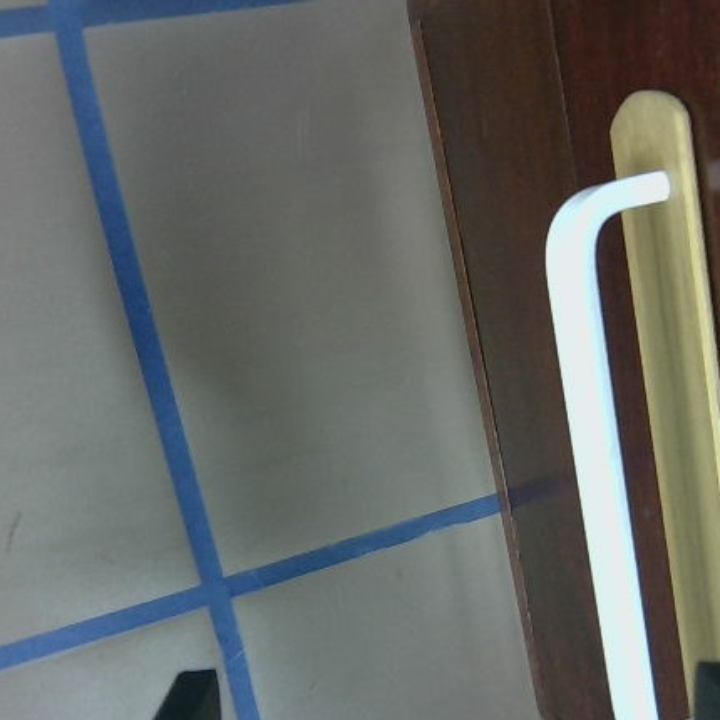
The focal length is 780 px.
Distance-wise, which is closer to the fingertips: the brass-coloured plate at (652, 129) or the handle at (581, 216)? handle
